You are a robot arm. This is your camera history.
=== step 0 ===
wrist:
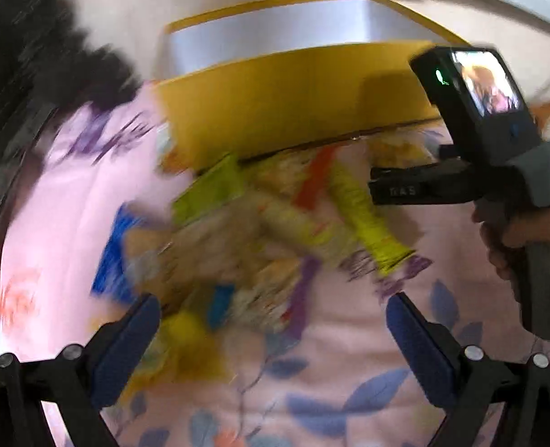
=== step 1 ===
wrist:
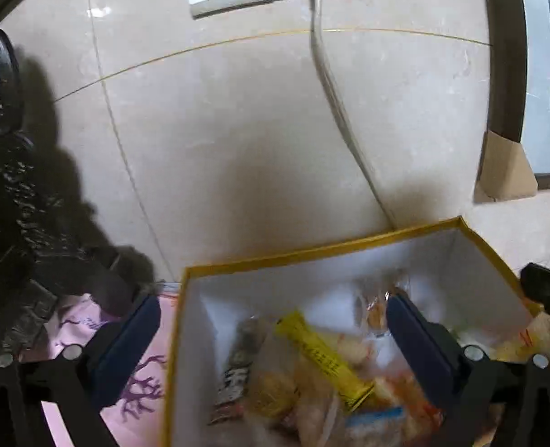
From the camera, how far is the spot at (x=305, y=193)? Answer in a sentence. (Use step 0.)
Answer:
The camera is 25.1 cm from the spot at (x=305, y=193).
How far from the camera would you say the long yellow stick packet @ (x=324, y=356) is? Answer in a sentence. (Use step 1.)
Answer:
Its depth is about 25.1 cm.
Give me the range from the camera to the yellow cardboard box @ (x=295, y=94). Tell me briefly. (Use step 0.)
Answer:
22.7 cm.
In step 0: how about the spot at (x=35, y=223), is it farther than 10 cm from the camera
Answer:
yep
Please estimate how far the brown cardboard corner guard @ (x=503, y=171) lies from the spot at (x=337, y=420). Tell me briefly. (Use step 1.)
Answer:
roughly 33.1 cm
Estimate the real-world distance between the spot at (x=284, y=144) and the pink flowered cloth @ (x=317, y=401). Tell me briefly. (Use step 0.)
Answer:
Roughly 23.6 cm in a straight line.
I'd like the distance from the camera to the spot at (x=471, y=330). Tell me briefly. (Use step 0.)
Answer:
17.7 cm.
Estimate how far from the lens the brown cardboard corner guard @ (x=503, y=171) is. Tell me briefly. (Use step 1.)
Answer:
About 25.5 cm from the camera.
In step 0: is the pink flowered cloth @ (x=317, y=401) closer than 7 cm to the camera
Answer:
nope
